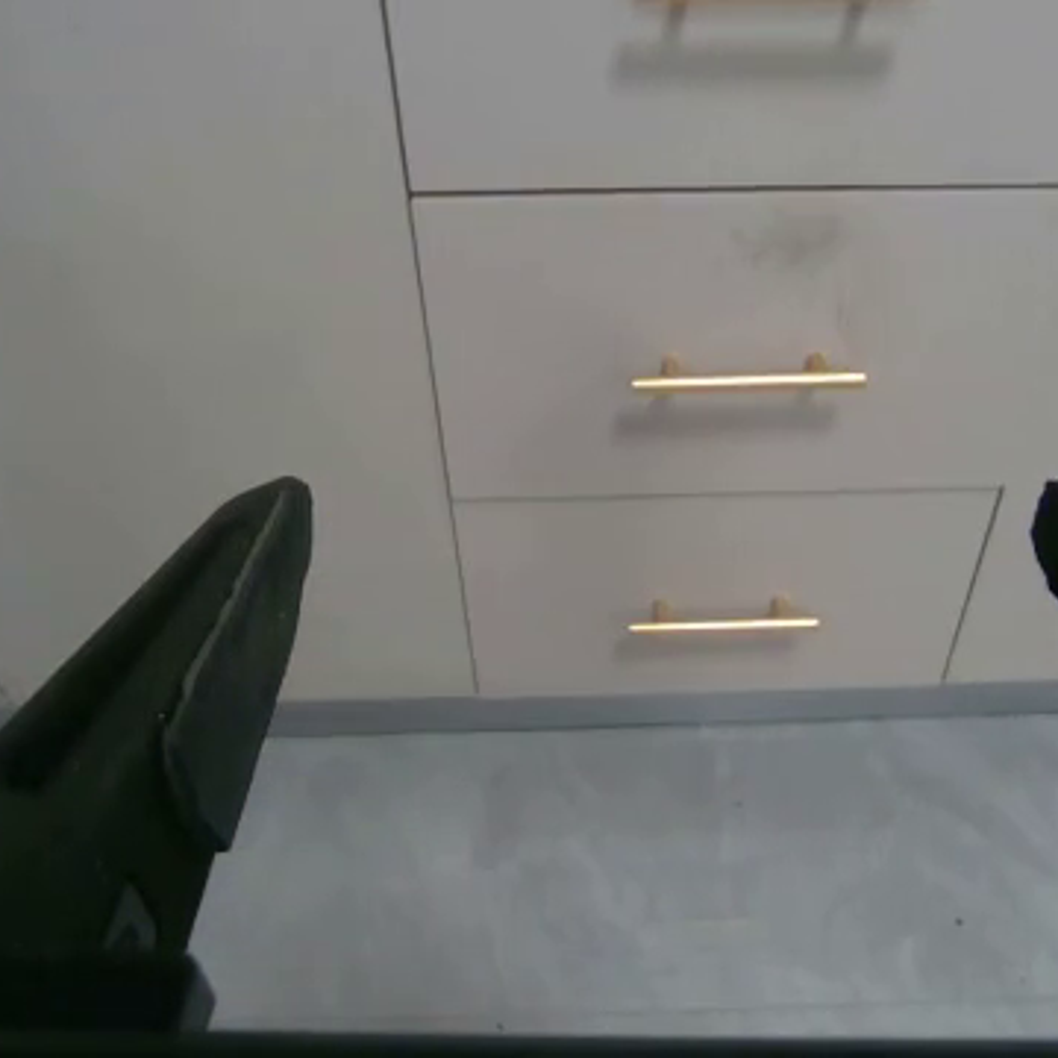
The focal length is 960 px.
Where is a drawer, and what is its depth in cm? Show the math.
Position in the image: (865, 556)
Opposite edges: (467, 599), (967, 587)
Size in the image = √((967 - 467)² + (599 - 587)²) = 500 px
Physical size ≈ 43.6 cm
Distance = focal length × physical size / size in the image = 960 × 43.6 / 500 = 83.7 cm
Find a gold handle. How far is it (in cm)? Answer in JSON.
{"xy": [780, 621], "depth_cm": 84.1}
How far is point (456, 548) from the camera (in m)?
0.77
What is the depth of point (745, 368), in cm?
67.7
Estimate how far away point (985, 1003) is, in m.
0.77
